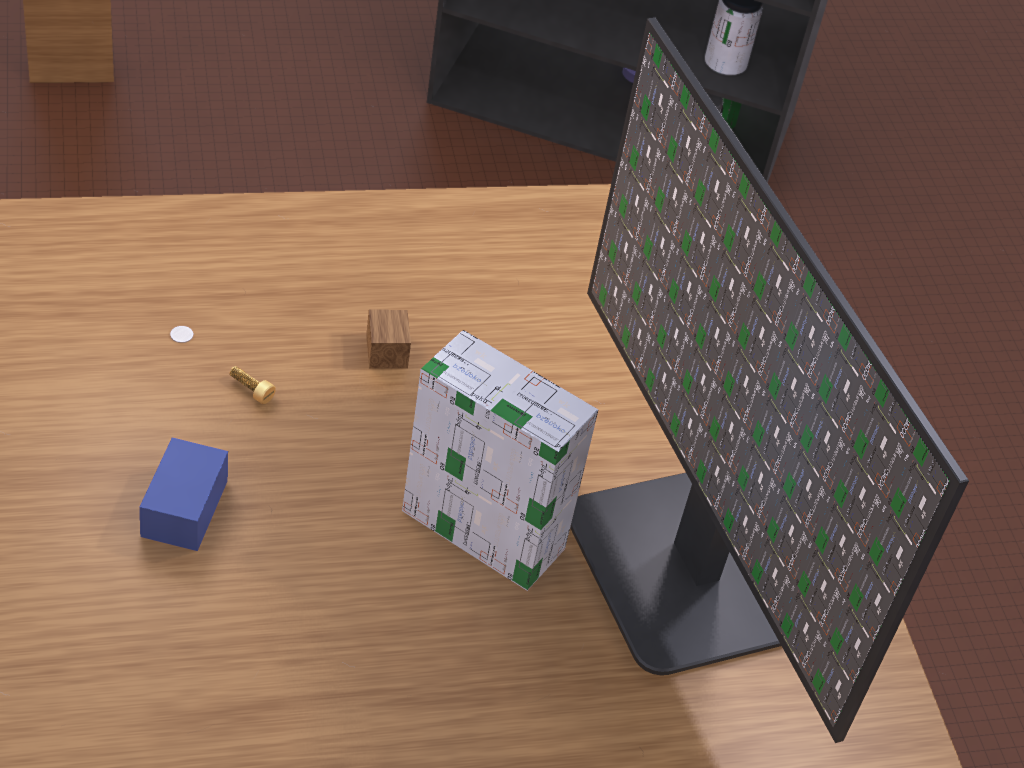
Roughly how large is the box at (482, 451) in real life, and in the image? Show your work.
Physical size ≈ 17.6 cm
Edges: (415, 412), (574, 506)
Size in pixels = sqrt((574 - 415)^2 + (506 - 412)^2) = 185 px
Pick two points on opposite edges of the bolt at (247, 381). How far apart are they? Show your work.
Physical size ≈ 5.3 cm
Edges: (231, 370), (272, 397)
Size in pixels = sqrt((272 - 231)^2 + (397 - 370)^2) = 49 px
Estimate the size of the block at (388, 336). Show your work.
Physical size ≈ 6.1 cm
Edges: (388, 310), (388, 367)
Size in pixels = 367 - 310 = 57 px
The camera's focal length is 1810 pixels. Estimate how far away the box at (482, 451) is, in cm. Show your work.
Depth = focal length * physical size / size in pixels = 1810 * 17.6 / 185 = 172.2 cm
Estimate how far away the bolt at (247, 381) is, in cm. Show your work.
Depth = focal length * physical size / size in pixels = 1810 * 5.3 / 49 = 195.8 cm
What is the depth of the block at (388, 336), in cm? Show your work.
Depth = focal length * physical size / size in pixels = 1810 * 6.1 / 57 = 193.7 cm
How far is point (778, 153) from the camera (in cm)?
345.0
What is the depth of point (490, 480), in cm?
167.3
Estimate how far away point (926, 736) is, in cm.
168.4
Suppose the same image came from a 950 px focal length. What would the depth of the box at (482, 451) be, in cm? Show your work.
Depth = focal length * physical size / size in pixels = 950 * 17.6 / 185 = 90.4 cm
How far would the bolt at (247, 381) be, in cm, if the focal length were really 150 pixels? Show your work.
Depth = focal length * physical size / size in pixels = 150 * 5.3 / 49 = 16.2 cm
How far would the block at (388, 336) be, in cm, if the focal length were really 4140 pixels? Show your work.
Depth = focal length * physical size / size in pixels = 4140 * 6.1 / 57 = 443.1 cm
